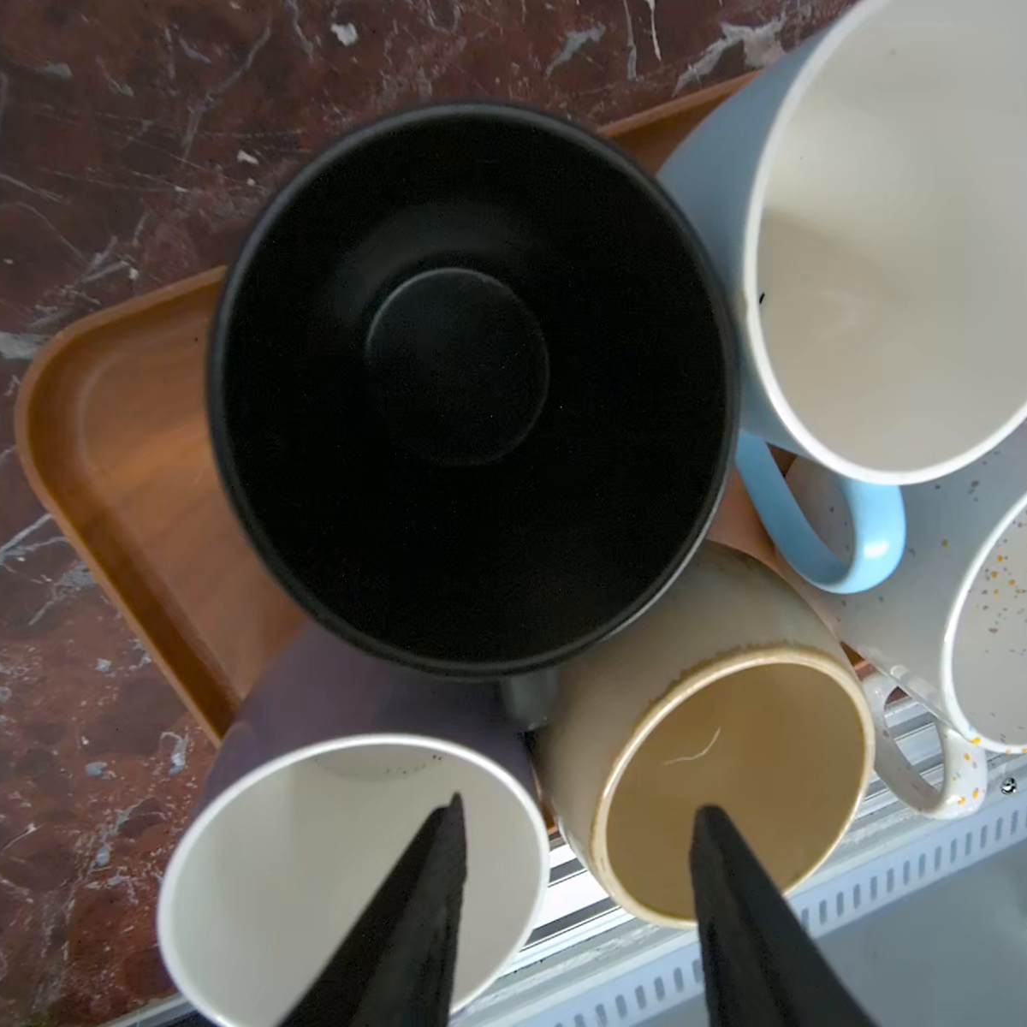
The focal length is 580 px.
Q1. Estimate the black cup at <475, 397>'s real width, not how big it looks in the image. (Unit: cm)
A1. I'd put it at 8.5cm.

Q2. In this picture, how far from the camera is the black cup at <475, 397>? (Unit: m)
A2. Approximately 0.178m.

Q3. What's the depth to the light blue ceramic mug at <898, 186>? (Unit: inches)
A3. Depth: 5.5in.

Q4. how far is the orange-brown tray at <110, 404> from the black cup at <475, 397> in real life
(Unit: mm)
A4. The distance is about 105mm.

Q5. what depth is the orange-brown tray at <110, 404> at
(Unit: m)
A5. I'd say 0.168m.

